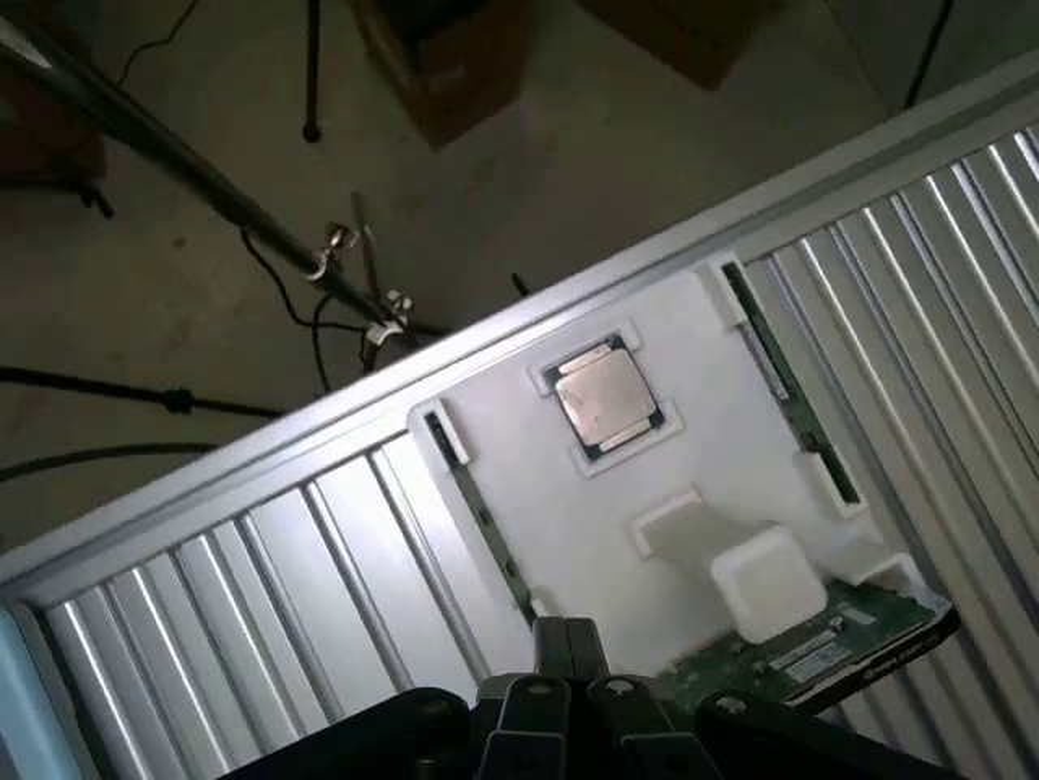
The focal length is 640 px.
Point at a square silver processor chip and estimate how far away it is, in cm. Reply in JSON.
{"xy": [604, 394], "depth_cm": 32.6}
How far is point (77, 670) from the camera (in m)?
0.34
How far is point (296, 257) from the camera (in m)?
0.48
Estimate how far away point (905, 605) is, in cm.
27.5
